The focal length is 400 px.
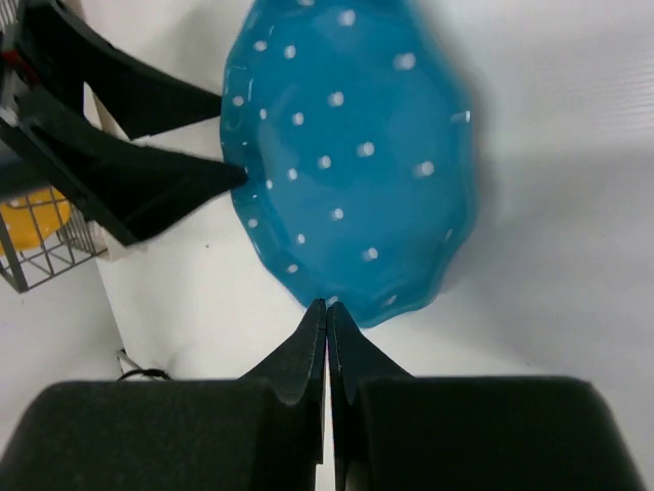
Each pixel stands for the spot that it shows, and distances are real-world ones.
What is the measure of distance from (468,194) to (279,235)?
14.0 centimetres

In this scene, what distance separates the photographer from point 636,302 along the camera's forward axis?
0.159 m

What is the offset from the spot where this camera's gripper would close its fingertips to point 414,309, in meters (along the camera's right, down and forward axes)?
(0.048, 0.012, 0.078)

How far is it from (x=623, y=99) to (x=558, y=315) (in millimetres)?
92

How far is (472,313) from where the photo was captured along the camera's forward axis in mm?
213

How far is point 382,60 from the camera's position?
195 millimetres

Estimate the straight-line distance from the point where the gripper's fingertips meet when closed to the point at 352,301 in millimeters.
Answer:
108

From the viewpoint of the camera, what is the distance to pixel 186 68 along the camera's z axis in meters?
0.338

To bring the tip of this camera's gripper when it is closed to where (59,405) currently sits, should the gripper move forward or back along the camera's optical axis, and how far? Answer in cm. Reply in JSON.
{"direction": "back", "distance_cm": 11.6}

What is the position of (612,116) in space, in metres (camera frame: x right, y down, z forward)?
(0.103, -0.050, 0.147)

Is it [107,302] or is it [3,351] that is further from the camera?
[107,302]

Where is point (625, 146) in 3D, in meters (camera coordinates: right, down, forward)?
(0.108, -0.038, 0.147)

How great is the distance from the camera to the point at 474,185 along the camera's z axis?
0.190 meters

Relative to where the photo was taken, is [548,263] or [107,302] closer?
[548,263]

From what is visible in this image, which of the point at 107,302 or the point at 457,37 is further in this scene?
the point at 107,302

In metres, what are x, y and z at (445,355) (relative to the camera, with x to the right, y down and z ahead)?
(0.065, 0.061, 0.234)

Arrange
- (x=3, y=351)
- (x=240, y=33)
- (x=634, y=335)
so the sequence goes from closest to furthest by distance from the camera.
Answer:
(x=634, y=335), (x=240, y=33), (x=3, y=351)

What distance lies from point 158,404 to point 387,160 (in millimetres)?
192

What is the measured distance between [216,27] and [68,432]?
1.066 feet

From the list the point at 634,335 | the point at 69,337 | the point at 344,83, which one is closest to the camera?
the point at 634,335

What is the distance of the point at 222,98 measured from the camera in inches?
10.56

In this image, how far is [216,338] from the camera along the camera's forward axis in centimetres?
46.4

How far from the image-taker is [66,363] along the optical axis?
81.2cm

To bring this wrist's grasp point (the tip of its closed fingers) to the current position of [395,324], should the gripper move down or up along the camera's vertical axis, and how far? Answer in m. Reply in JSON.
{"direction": "down", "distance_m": 0.026}

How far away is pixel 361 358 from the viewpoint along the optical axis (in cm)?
9.0

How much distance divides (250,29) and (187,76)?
0.418 ft

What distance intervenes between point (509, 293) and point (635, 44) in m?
0.110
